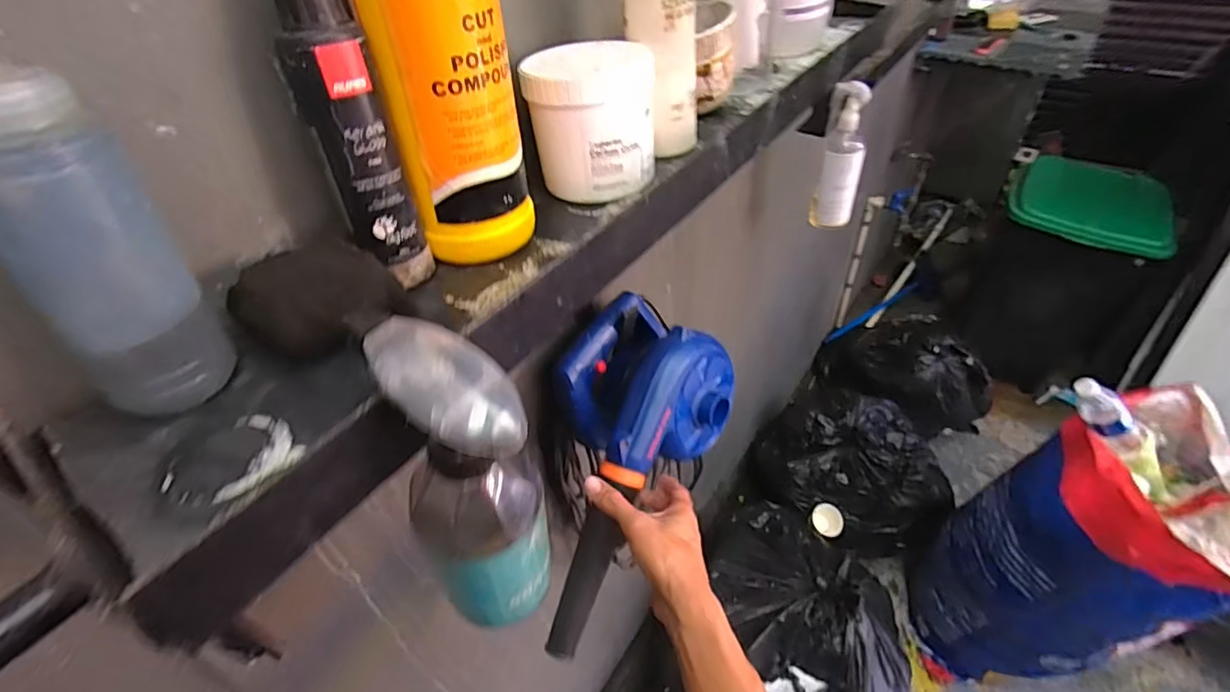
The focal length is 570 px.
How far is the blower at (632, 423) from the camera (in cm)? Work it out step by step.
Edge pixels: (734, 367), (545, 651)
Actual size: about 36.6 cm
Size in the image = sqrt((734 - 545)^2 + (651 - 367)^2) = 341 px
Distance = focal length * actual size / size in the image = 570 * 36.6 / 341 = 61.2 cm
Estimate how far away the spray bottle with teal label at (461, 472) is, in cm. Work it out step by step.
Edge pixels: (423, 320), (507, 626)
Actual size: about 16.5 cm
Size in the image = sqrt((507 - 423)^2 + (626 - 320)^2) = 317 px
Distance = focal length * actual size / size in the image = 570 * 16.5 / 317 = 29.7 cm
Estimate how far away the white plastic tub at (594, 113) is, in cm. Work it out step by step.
Edge pixels: (585, 41), (585, 205)
Actual size: about 13.0 cm
Size in the image = 205 - 41 = 164 px
Distance = focal length * actual size / size in the image = 570 * 13.0 / 164 = 45.2 cm
